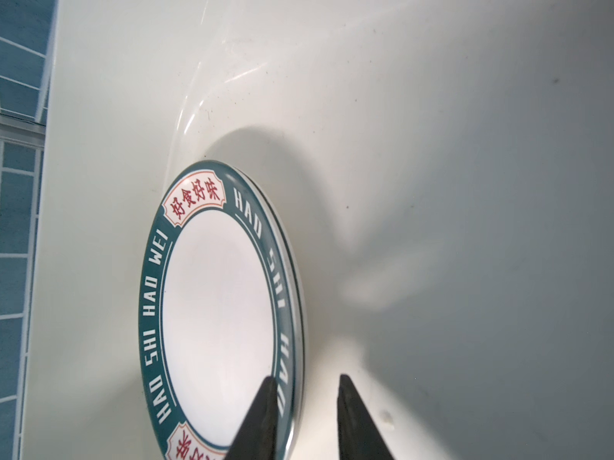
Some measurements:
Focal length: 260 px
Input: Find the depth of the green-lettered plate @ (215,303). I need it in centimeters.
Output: around 15.8 centimeters
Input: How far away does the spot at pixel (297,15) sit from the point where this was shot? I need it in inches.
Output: around 4.7 inches
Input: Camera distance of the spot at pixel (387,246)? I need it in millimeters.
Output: around 96 millimeters
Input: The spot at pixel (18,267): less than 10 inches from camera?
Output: no
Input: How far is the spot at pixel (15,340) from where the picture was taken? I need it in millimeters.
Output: around 404 millimeters
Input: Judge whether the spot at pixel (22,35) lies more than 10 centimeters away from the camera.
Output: yes
